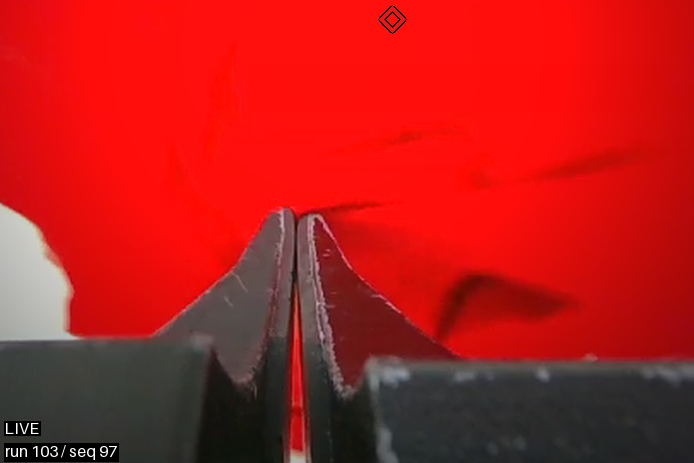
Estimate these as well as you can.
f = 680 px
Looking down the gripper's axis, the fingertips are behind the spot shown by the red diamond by 0.088 m.
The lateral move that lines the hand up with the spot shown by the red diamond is 0.030 m to the right.
